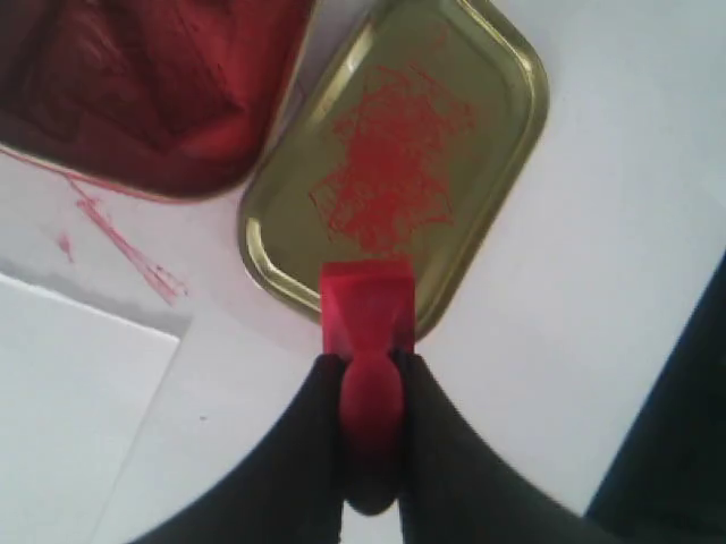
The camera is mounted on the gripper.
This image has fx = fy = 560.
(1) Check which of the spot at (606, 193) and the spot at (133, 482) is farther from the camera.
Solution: The spot at (606, 193)
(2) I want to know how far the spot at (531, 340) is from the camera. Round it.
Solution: 23 cm
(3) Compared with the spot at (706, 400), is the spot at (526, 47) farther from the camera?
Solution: No
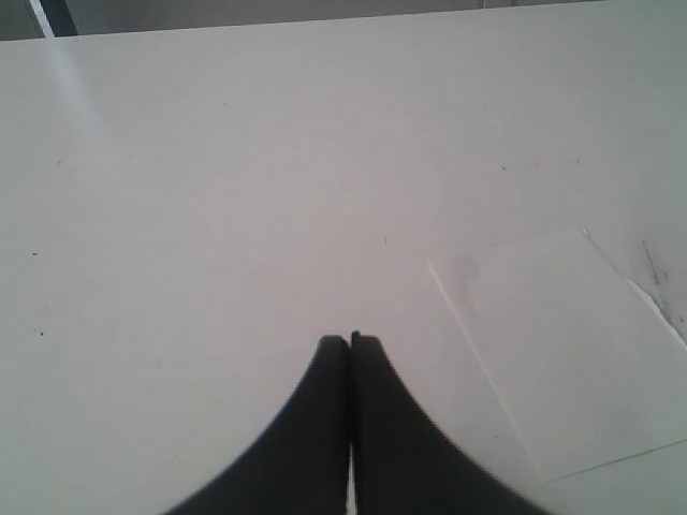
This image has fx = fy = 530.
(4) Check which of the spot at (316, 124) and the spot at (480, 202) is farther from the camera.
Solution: The spot at (316, 124)
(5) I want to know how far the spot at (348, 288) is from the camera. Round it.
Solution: 31 cm
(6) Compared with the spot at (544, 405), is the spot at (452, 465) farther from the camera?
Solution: No
